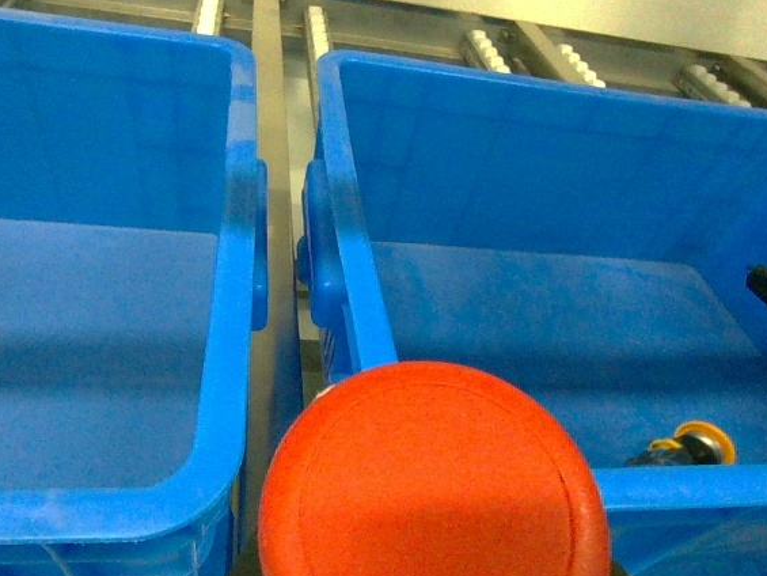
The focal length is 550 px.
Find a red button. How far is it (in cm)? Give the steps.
Pixel: (435, 506)
Edges: (261, 505), (603, 505)
Size in pixels = 603 − 261 = 342 px
True size ≈ 3.9 cm
Depth = focal length × true size / size in pixels = 550 × 3.9 / 342 = 6.3 cm
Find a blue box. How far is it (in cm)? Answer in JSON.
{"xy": [353, 283], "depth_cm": 22.2}
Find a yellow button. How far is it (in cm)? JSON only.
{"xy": [699, 443], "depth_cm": 36.2}
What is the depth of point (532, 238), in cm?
50.1
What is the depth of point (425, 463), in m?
0.061
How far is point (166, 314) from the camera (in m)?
0.398
